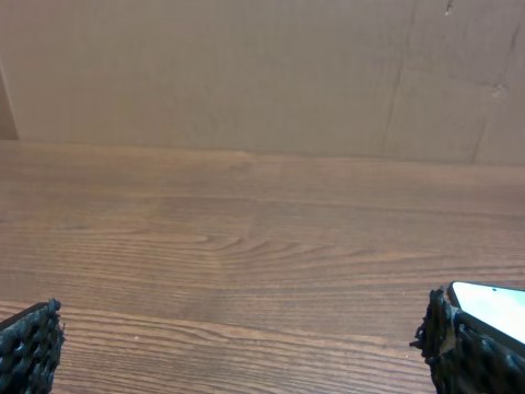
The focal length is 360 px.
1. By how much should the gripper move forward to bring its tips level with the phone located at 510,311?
Around 15.8 centimetres
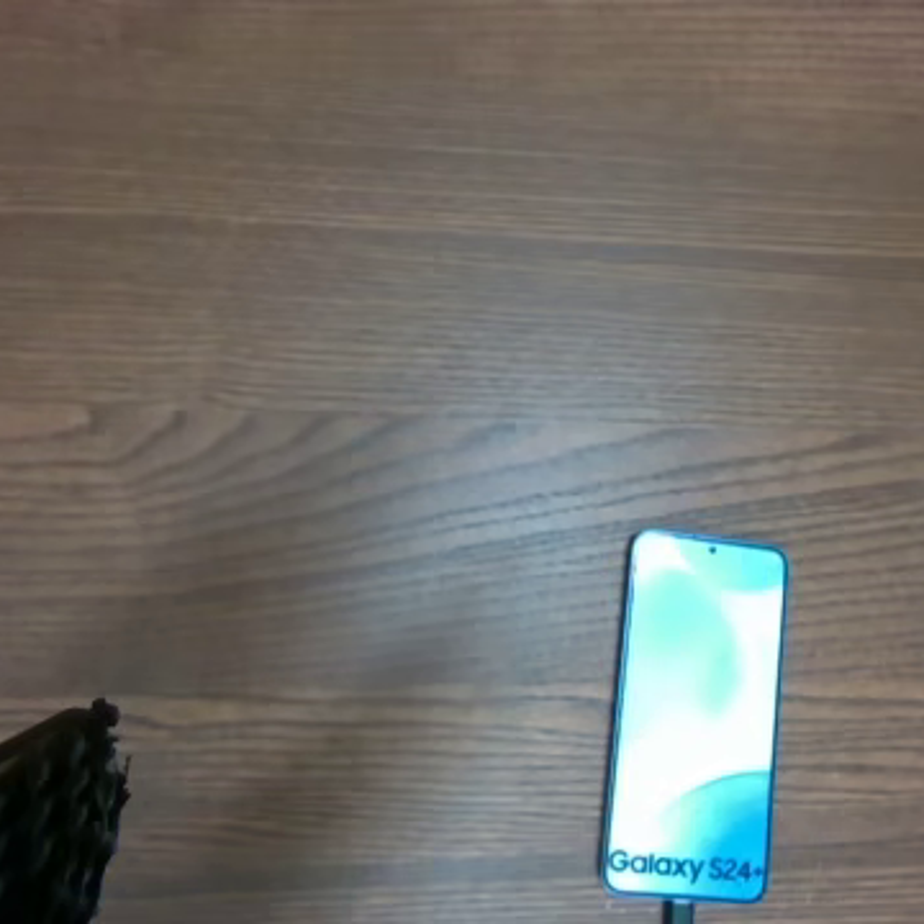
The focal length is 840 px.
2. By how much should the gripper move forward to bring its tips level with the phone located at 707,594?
Around 24.7 centimetres
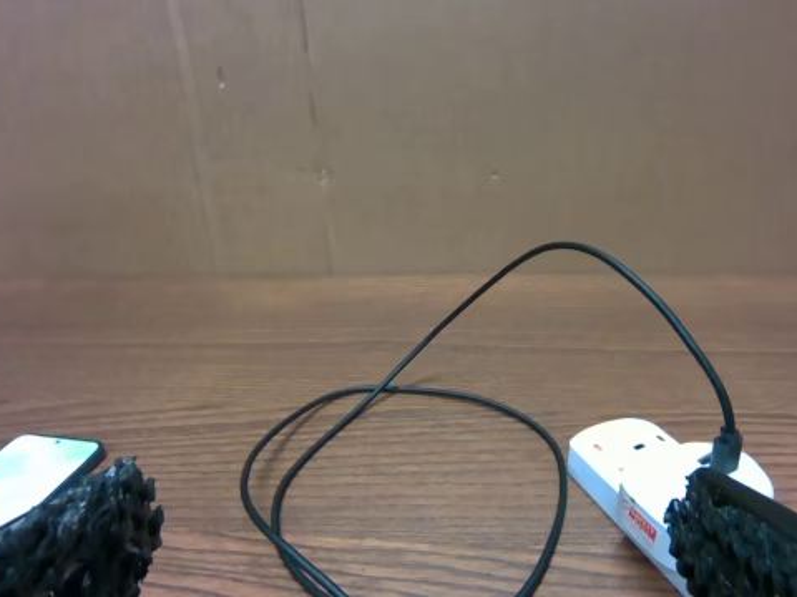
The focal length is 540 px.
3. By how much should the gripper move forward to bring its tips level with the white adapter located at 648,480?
Around 13.4 centimetres
